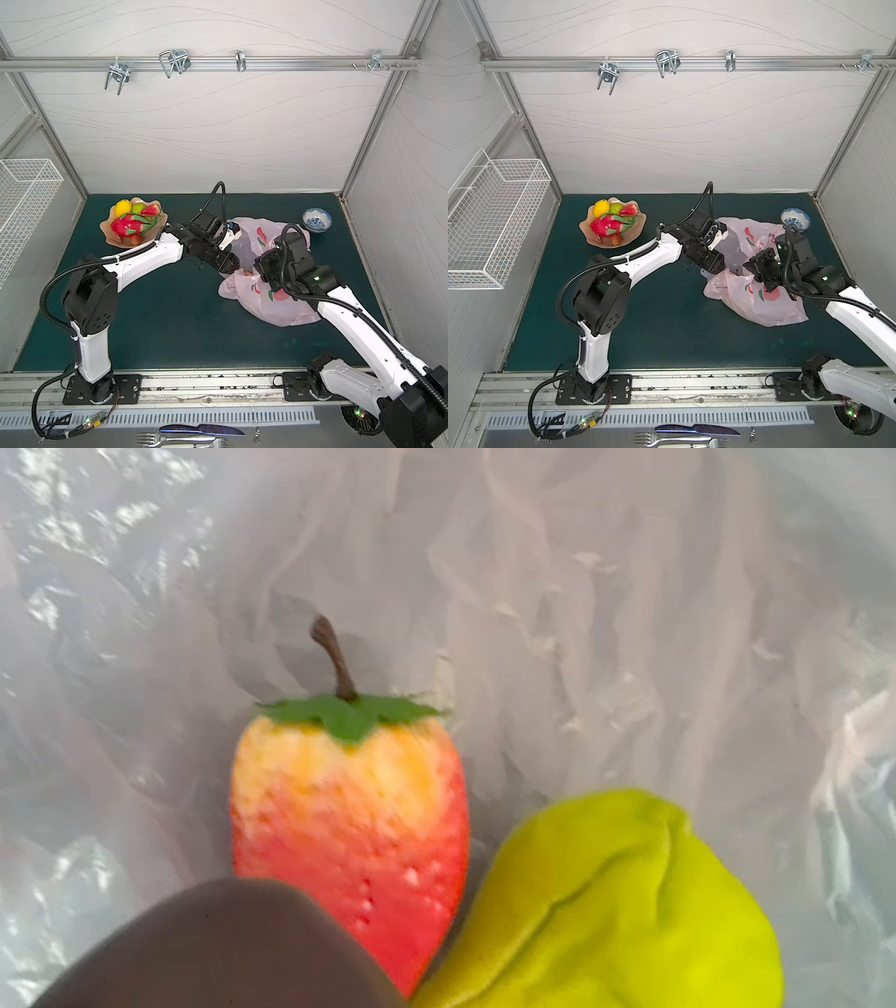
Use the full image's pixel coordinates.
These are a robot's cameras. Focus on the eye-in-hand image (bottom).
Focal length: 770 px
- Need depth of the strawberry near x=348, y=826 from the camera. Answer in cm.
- ~17.5 centimeters
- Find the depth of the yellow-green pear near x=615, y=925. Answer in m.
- ~0.195 meters
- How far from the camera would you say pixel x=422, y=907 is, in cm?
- ~18.3 centimeters
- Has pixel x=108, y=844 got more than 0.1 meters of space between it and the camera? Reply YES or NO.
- YES
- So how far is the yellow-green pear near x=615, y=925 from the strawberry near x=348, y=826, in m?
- ~0.065 meters
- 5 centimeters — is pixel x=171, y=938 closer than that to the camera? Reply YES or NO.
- NO
